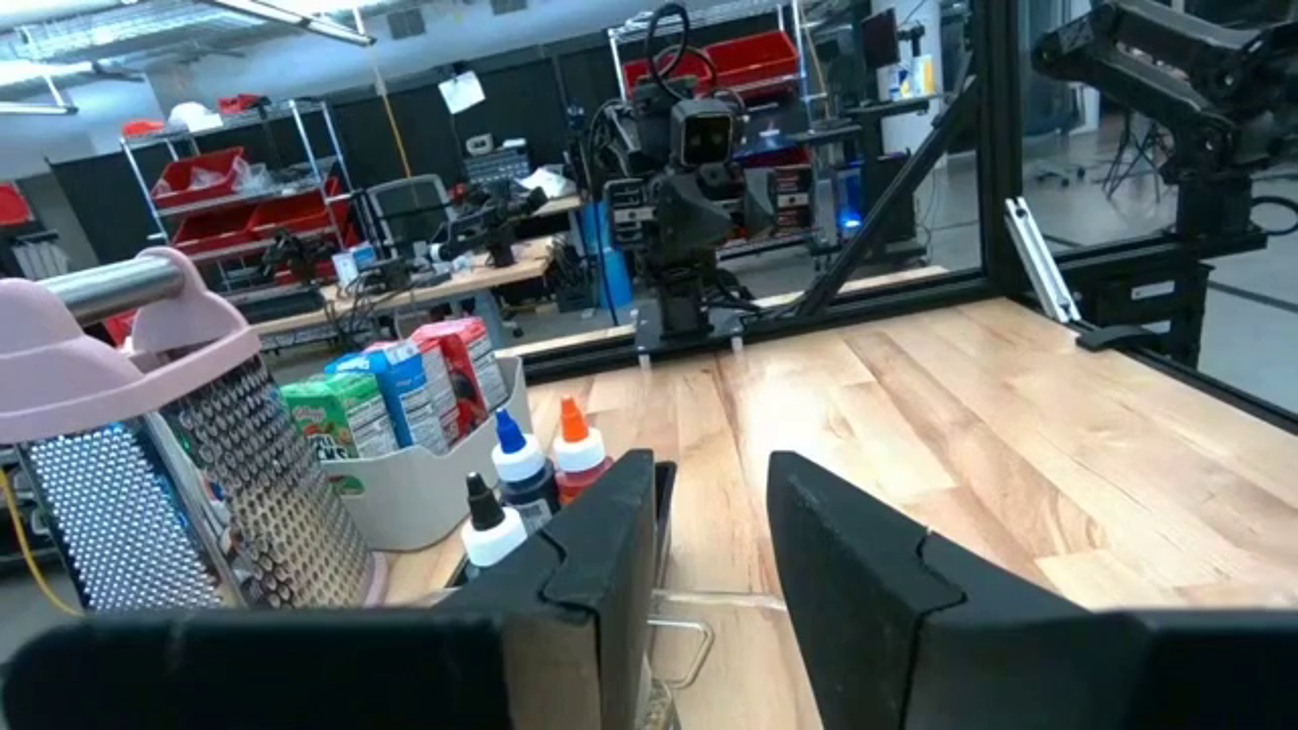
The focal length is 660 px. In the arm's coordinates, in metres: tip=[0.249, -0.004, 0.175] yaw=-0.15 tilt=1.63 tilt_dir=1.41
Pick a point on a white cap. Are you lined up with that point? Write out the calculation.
White cap: pixel (579, 455)
Spot straight below the gripper: below the picture
Gap right in the picture ≈ -0.069 m
Gap up in the picture ≈ 0.233 m
Picture right, in the arm's axes = (cos(yaw), sin(yaw)) = (cos(-0.15), sin(-0.15)) = (0.989, -0.149)
Picture up, in the arm's axes = (-sin(yaw), cos(yaw)) = (0.149, 0.989)
Move = gap right · picture right + gap up · picture up = -0.069 · (0.989, -0.149) + 0.233 · (0.149, 0.989) = (-0.034, 0.241) m
Goal = tip + move = (0.249, -0.004) + (-0.034, 0.241) = (0.215, 0.237) m
Length of the move = √((-0.034)² + 0.241²) = 0.243 m
Lined up (within 0.02 m)? 0.243 ≥ 0.02, so no
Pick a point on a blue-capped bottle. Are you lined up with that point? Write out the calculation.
Blue-capped bottle: pixel (530, 487)
Spot straight below the gripper: below the picture
Gap right in the picture ≈ -0.101 m
Gap up in the picture ≈ 0.238 m
Picture right, in the arm's axes = (cos(yaw), sin(yaw)) = (cos(-0.15), sin(-0.15)) = (0.989, -0.149)
Picture up, in the arm's axes = (-sin(yaw), cos(yaw)) = (0.149, 0.989)
Move = gap right · picture right + gap up · picture up = -0.101 · (0.989, -0.149) + 0.238 · (0.149, 0.989) = (-0.064, 0.250) m
Goal = tip + move = (0.249, -0.004) + (-0.064, 0.250) = (0.185, 0.246) m
Length of the move = √((-0.064)² + 0.250²) = 0.258 m
Lined up (within 0.02 m)? 0.258 ≥ 0.02, so no
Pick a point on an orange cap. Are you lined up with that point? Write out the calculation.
Orange cap: pixel (570, 414)
Spot straight below the gripper: below the picture
Gap right in the picture ≈ -0.070 m
Gap up in the picture ≈ 0.242 m
Picture right, in the arm's axes = (cos(yaw), sin(yaw)) = (cos(-0.15), sin(-0.15)) = (0.989, -0.149)
Picture up, in the arm's axes = (-sin(yaw), cos(yaw)) = (0.149, 0.989)
Move = gap right · picture right + gap up · picture up = -0.070 · (0.989, -0.149) + 0.242 · (0.149, 0.989) = (-0.033, 0.250) m
Goal = tip + move = (0.249, -0.004) + (-0.033, 0.250) = (0.216, 0.246) m
Length of the move = √((-0.033)² + 0.250²) = 0.252 m
Lined up (within 0.02 m)? 0.252 ≥ 0.02, so no
